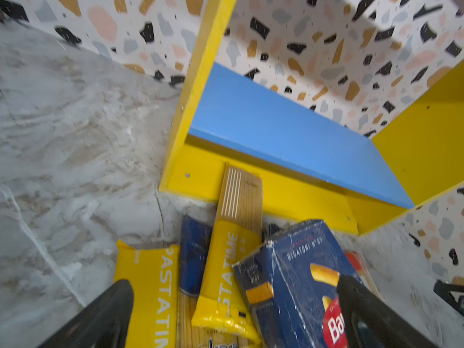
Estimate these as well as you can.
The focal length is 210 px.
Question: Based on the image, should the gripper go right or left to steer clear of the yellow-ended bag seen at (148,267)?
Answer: right

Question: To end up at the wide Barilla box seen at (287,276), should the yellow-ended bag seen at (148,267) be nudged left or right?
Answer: right

